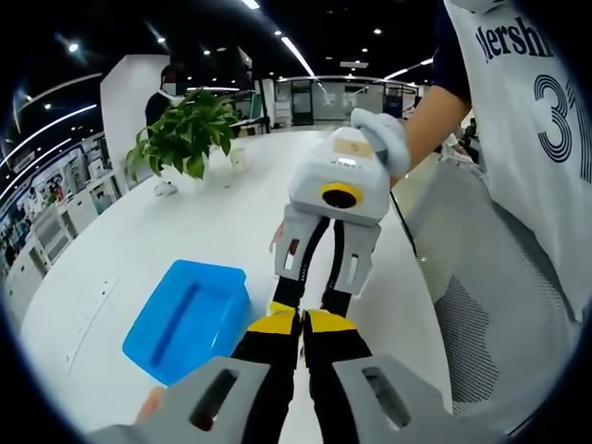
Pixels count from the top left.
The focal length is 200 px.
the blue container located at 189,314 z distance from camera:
22 cm
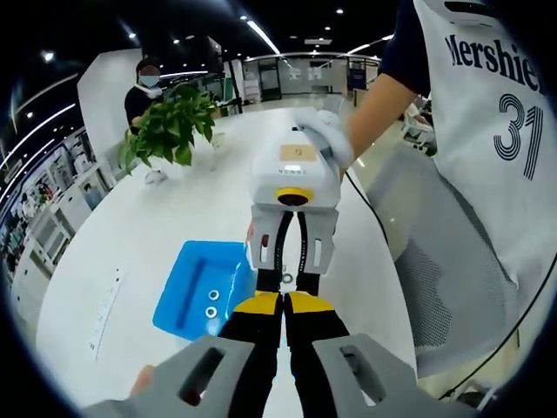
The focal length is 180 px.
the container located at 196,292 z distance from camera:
27 cm
